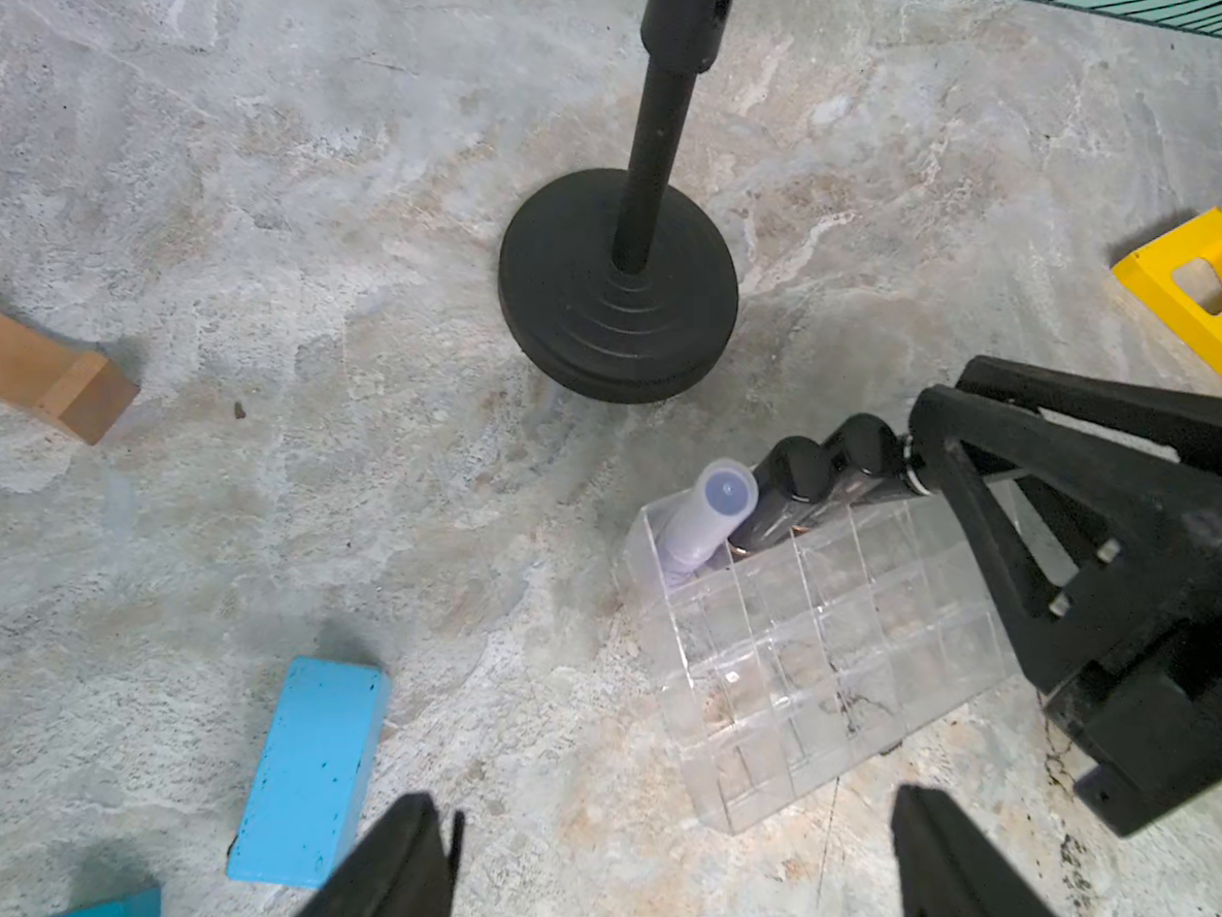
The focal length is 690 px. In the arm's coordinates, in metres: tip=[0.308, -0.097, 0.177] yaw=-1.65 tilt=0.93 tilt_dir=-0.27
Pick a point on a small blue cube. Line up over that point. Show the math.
Small blue cube: at (309, 787)
Going straight down, the gripper lands at: (558, 798)
Gap right in the picture ≈ -0.077 m
Gap up in the picture ≈ 0.004 m
Picture right, in the arm's axes = (cos(yaw), sin(yaw)) = (cos(-1.65), sin(-1.65)) = (-0.079, -0.997)
Picture up, in the arm's axes = (-sin(yaw), cos(yaw)) = (0.997, -0.079)
Move = gap right · picture right + gap up · picture up = -0.077 · (-0.079, -0.997) + 0.004 · (0.997, -0.079) = (0.010, 0.076) m
Goal = tip + move = (0.308, -0.097) + (0.010, 0.076) = (0.318, -0.021) m
Distance to move = √(0.010² + 0.076²) = 0.077 m
Lined up before the move (within 0.02 m)? 0.077 ≥ 0.02, so no
